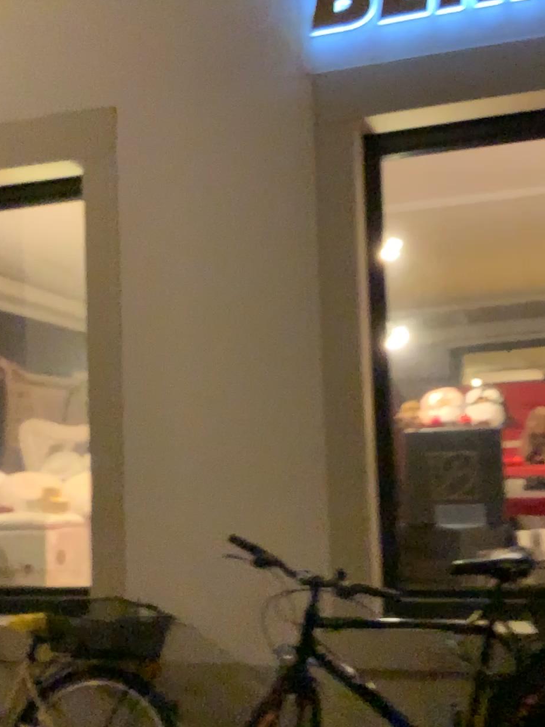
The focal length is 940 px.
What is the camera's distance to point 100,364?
12.8ft

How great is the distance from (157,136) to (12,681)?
91.0 inches

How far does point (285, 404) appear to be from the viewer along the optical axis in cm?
364

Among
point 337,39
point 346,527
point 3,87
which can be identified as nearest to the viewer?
point 346,527

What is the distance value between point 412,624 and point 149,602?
1.13 m

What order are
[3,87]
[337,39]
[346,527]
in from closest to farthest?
1. [346,527]
2. [337,39]
3. [3,87]

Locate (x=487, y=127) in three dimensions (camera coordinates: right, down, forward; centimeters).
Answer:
(80, -87, 356)

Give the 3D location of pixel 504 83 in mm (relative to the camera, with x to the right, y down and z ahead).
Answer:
(856, -1030, 3542)

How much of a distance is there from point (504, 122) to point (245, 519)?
1.77m

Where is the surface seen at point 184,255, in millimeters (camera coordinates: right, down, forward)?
(-357, -437, 3817)

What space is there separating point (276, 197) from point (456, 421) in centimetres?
112

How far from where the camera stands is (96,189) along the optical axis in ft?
13.0

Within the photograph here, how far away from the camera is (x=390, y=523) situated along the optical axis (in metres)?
3.66

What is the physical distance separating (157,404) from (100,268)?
0.63 meters

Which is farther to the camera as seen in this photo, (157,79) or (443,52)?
(157,79)

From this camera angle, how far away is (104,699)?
3.41m

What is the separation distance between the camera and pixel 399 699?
3336mm

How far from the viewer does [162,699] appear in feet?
11.3

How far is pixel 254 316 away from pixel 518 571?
1378 millimetres

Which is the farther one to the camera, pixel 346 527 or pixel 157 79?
pixel 157 79

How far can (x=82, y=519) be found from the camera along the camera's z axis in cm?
413

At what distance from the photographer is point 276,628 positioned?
11.5ft
